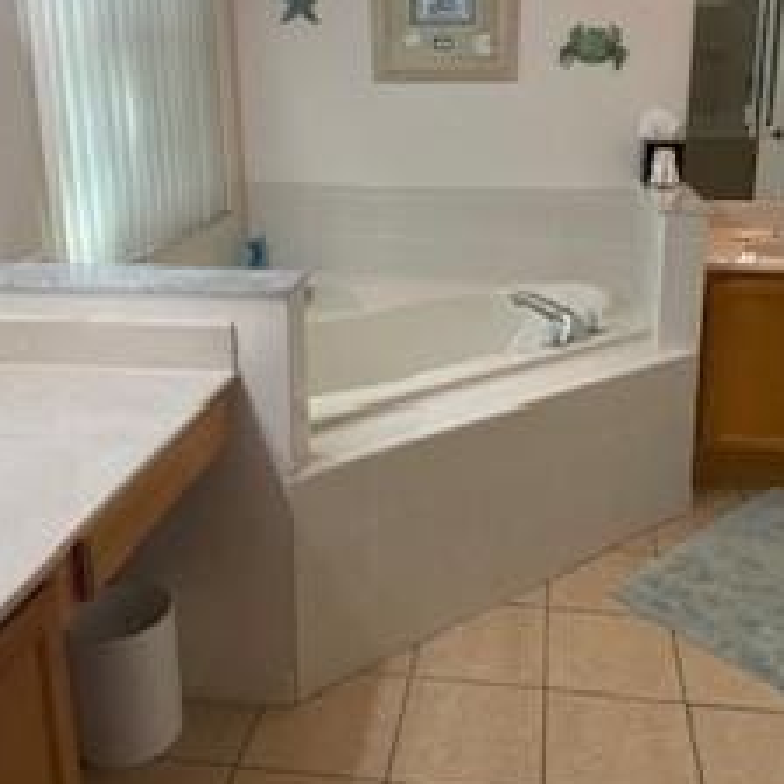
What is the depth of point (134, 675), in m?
1.823
